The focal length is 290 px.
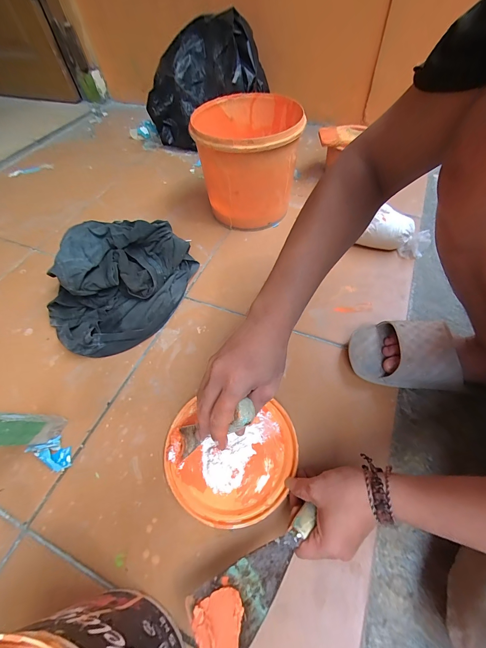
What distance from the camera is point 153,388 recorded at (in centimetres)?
45.3

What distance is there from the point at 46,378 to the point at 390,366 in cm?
55.1

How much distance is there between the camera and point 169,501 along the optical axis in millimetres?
368

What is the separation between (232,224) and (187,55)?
61.2cm

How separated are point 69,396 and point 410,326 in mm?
545

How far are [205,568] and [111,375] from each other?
29.8cm

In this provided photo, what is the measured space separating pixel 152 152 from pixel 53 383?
777 mm

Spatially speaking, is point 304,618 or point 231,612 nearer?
point 231,612

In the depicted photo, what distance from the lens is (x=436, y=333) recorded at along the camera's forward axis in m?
0.415

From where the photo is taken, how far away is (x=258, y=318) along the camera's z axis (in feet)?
0.975

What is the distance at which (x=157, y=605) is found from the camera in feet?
1.009

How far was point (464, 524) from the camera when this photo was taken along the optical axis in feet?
0.768

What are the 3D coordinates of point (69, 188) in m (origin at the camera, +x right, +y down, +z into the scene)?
(-0.481, -0.375, 0.795)

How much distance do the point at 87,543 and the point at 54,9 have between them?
1.247 m

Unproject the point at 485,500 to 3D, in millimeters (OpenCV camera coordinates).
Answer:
(197, 143, 234)

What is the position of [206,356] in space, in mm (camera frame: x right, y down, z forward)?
(-62, 55, 488)

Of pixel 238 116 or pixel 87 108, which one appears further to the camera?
pixel 87 108

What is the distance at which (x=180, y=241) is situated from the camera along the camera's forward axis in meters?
0.591

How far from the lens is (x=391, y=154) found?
28.2cm

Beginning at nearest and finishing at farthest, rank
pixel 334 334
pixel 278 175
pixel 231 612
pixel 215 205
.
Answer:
pixel 231 612 < pixel 334 334 < pixel 278 175 < pixel 215 205

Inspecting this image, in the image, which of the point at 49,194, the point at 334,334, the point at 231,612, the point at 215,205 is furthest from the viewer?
the point at 49,194

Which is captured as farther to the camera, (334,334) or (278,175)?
(278,175)

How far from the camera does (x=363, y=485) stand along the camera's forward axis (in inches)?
11.14
